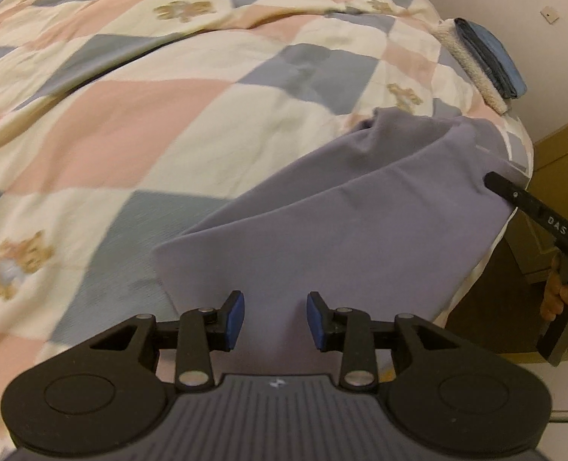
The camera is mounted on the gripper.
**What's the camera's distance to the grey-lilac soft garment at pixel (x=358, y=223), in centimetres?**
19.3 centimeters

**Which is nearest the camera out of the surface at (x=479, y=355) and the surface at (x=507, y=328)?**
the surface at (x=479, y=355)

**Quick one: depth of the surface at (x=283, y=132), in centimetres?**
23.9 centimeters

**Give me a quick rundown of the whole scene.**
A black gripper with blue-tipped fingers is over a bed with a checked cover, where a grey-lilac piece of clothing or cloth is spread out. Another black gripper is at the right edge by the far end of the cloth, with part of a hand visible near it. A small pile of folded fabric sits near the top right corner.

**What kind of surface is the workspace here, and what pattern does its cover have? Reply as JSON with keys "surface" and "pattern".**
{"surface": "bed", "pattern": "checks in cream, pink and grey-blue with small bear-like figures"}

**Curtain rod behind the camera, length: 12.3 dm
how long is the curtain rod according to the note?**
The note gives the curtain rod's length as 12.3 dm.

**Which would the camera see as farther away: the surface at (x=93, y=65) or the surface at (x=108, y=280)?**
the surface at (x=93, y=65)

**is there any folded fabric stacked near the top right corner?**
Yes, a small folded pile.

